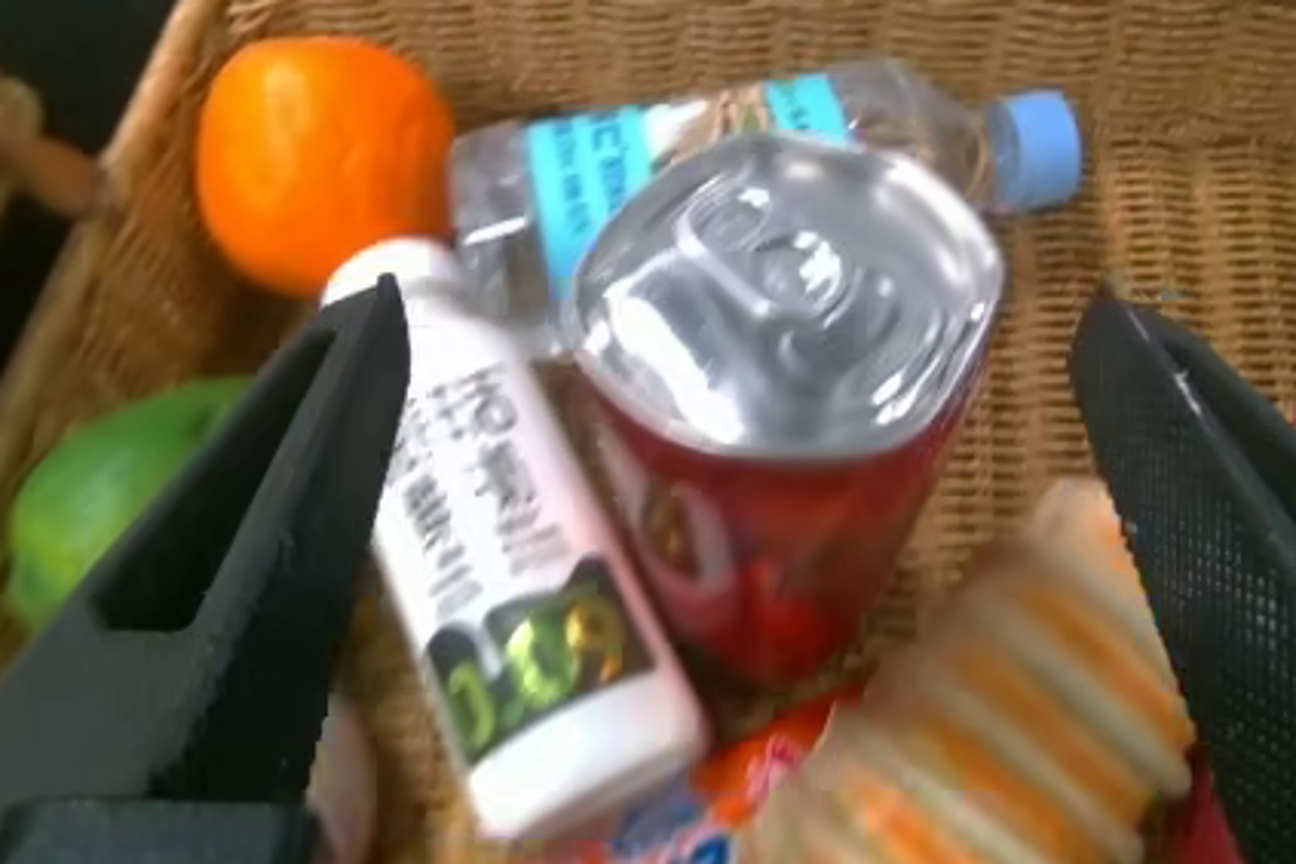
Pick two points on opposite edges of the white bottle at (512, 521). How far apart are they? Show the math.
Physical size ≈ 5.0 cm
Edges: (384, 573), (591, 490)
Size in pixels = √((591 - 384)² + (573 - 490)²) = 223 px
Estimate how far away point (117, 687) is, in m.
0.073
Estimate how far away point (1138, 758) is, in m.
0.187
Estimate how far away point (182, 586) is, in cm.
8.7
